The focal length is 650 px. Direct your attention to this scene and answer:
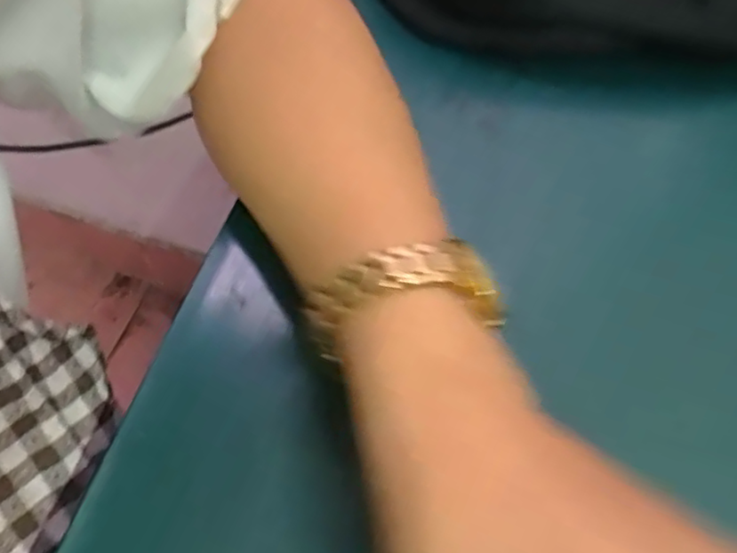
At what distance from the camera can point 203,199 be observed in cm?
96.0

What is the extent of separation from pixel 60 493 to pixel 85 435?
0.03m

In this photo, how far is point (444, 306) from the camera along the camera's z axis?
0.620 feet

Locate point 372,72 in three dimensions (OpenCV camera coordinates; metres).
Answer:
(0.001, -0.081, 0.251)

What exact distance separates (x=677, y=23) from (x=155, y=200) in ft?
2.74

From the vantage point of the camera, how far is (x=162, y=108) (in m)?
0.25

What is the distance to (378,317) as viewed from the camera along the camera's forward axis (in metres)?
0.19

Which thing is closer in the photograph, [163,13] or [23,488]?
[163,13]

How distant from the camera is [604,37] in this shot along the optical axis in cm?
32.0

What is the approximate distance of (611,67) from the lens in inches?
13.27

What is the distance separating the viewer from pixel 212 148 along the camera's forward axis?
26.6 cm

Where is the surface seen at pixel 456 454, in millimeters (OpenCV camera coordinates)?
(21, 43, 168)

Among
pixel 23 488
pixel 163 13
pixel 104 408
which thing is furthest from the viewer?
pixel 104 408

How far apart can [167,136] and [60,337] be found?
61.3 centimetres

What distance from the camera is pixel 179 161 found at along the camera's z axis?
88.5cm

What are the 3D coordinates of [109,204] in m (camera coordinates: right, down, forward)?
(-0.429, -0.120, 1.034)

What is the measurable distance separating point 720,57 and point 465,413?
0.25 meters

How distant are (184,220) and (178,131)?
0.23m

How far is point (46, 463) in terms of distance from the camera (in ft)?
0.89

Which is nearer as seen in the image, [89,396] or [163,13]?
[163,13]

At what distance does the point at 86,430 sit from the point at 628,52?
1.029 feet

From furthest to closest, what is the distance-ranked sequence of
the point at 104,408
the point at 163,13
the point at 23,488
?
the point at 104,408, the point at 23,488, the point at 163,13
